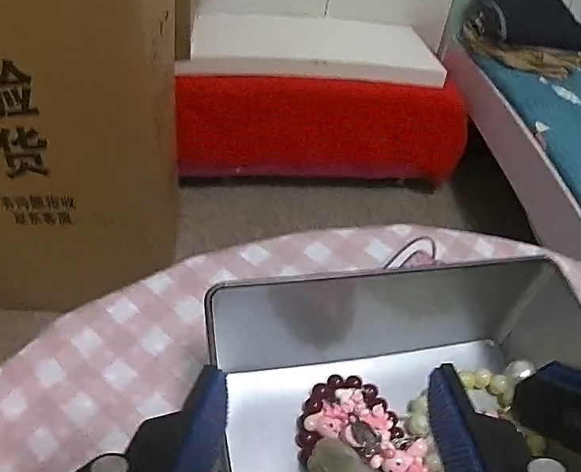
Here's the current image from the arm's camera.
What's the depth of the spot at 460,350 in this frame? Somewhere near 9.0 in.
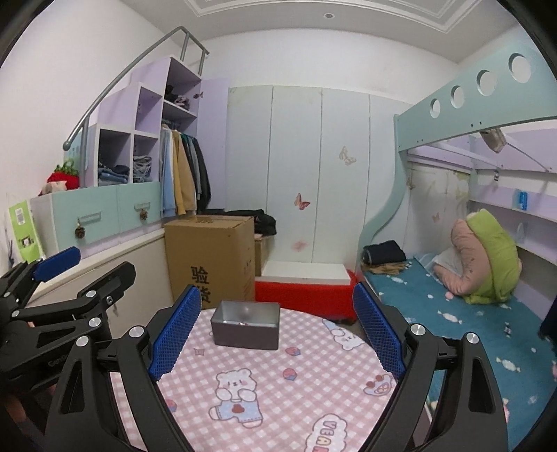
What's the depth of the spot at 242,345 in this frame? Somewhere near 16.3 in.
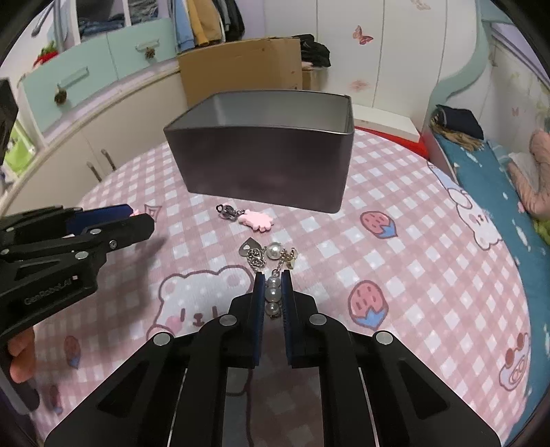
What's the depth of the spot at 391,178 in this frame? Somewhere near 7.3 in.
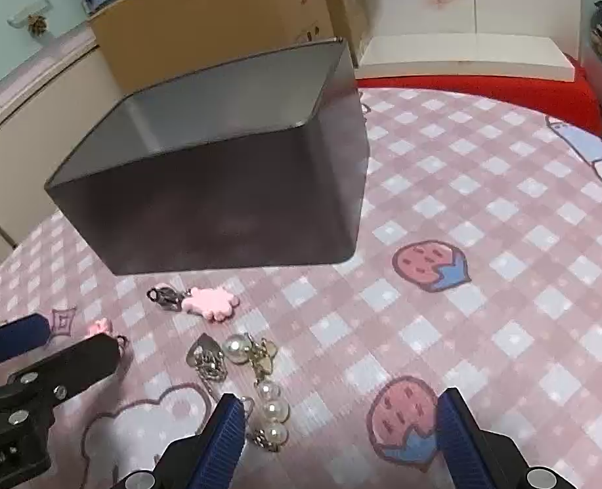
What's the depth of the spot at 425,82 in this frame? Somewhere near 41.8 in.
